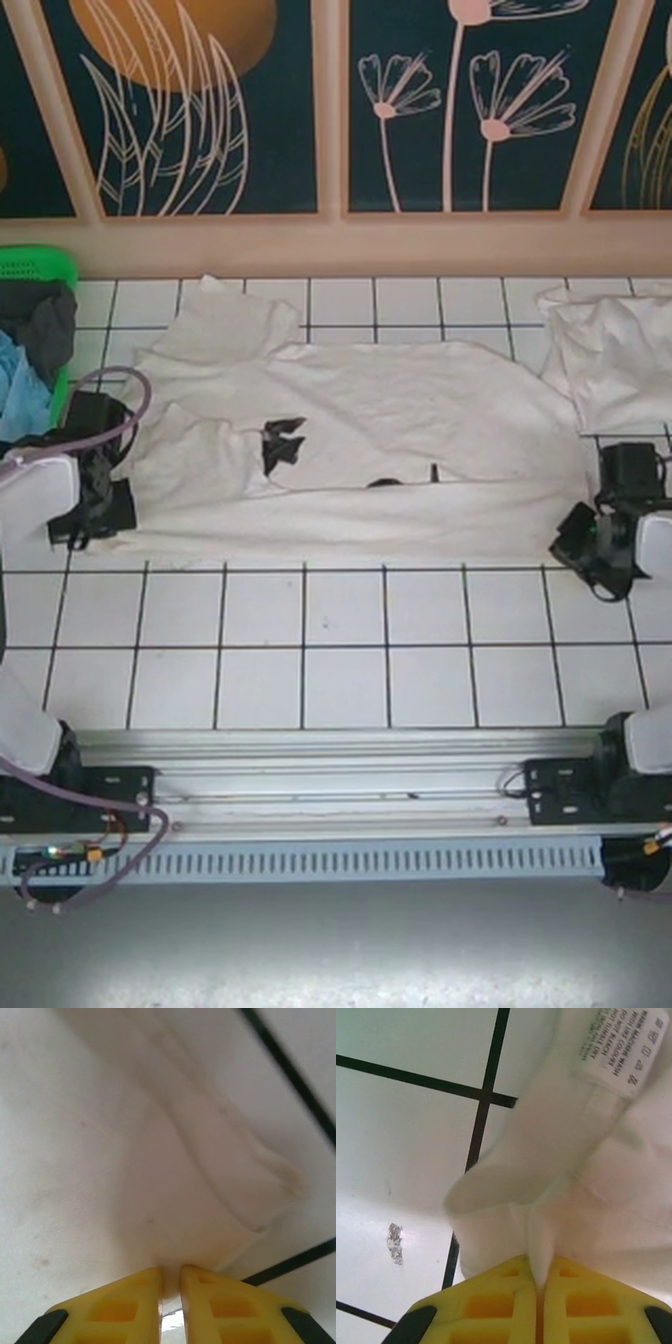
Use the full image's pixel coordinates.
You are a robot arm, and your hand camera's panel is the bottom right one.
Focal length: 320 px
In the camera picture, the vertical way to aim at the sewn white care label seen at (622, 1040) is up.
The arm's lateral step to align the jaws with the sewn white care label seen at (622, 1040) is 26 millimeters right.
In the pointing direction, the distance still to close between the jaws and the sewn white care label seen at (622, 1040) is 35 millimeters.
